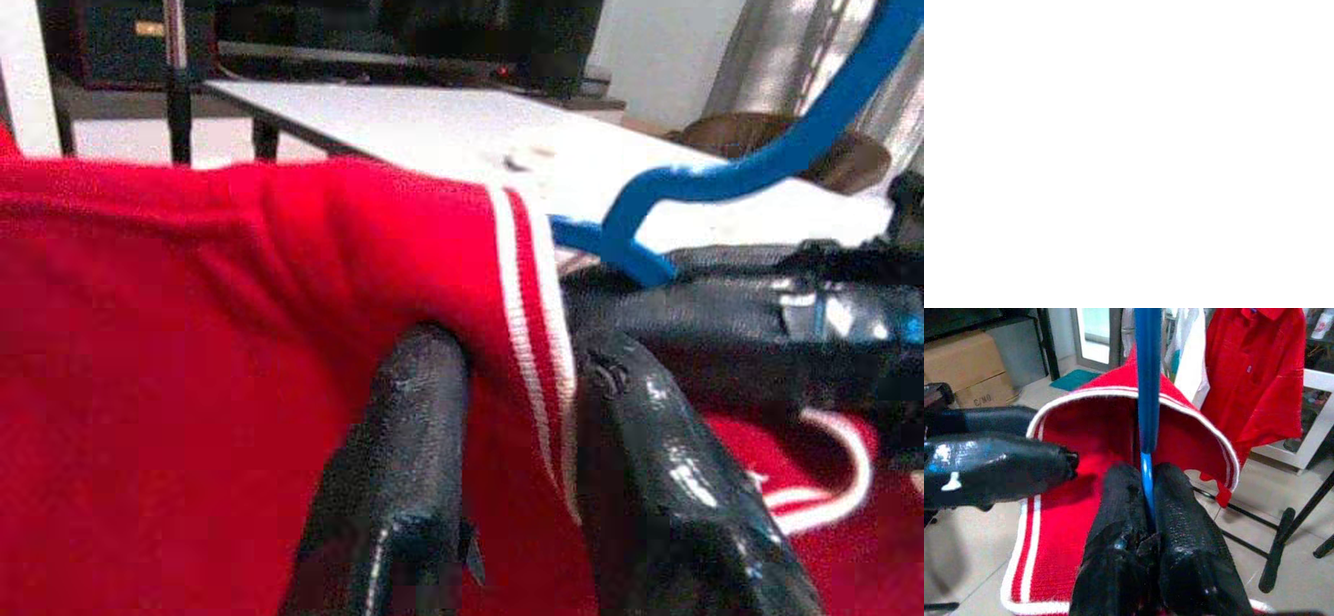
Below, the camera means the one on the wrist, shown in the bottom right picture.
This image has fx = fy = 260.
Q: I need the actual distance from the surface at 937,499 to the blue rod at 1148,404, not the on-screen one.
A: 8.2 centimeters.
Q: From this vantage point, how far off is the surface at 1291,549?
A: 93.6 centimeters.
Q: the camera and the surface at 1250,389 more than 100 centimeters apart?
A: No.
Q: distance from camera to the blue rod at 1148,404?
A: 7.1 centimeters.
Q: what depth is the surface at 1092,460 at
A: 12.7 centimeters.
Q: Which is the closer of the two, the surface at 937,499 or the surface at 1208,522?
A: The surface at 1208,522.
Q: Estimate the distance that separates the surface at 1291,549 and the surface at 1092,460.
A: 105.6 centimeters.
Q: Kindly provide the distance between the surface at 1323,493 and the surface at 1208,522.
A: 84.0 centimeters.
